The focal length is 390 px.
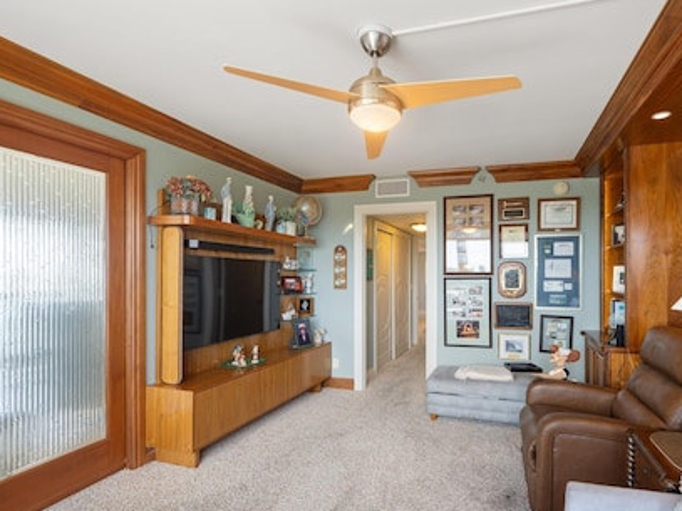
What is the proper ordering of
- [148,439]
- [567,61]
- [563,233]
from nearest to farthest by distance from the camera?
[567,61] → [148,439] → [563,233]

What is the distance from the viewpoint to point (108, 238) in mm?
2826

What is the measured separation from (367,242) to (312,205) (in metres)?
0.81

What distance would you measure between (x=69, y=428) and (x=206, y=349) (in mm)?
1039

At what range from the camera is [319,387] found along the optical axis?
14.6ft

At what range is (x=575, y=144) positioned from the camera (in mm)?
3167

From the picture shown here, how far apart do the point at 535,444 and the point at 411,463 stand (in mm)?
1017

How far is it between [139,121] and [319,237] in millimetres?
2249

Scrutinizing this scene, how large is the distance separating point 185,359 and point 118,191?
1286mm

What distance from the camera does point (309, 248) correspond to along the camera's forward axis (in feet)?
15.7

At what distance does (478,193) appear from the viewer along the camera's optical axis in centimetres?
407

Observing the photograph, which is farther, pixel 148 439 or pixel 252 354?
pixel 252 354

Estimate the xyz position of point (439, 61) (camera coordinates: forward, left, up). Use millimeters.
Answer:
(2028, -526, 980)

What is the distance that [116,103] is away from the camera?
2.76 m

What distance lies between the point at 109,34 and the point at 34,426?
2.10 metres

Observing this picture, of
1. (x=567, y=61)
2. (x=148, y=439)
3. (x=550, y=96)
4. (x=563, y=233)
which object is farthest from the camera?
(x=563, y=233)

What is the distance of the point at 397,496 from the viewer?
2.19 m

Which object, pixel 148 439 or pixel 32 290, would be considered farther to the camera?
pixel 148 439

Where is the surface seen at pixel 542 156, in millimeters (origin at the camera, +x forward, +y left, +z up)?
(3542, -1931, 930)

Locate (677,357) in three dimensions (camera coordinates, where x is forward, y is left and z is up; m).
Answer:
(1.72, -1.73, -0.52)

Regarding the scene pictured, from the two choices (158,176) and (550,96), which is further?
(158,176)

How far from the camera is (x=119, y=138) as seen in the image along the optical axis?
2901 millimetres

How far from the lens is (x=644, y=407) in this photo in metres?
1.83
